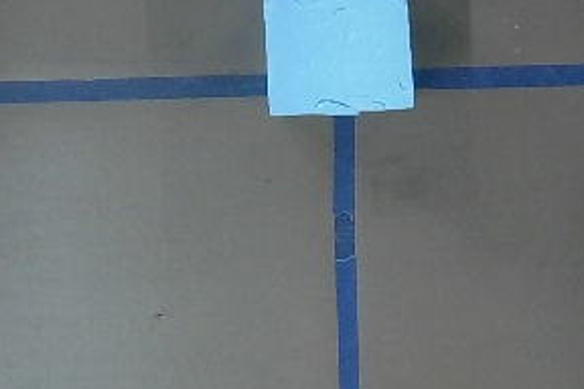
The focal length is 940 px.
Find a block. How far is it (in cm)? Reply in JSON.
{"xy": [339, 55], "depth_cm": 38.0}
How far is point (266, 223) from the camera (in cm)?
45.2
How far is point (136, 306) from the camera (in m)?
0.458
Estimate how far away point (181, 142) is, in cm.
44.3
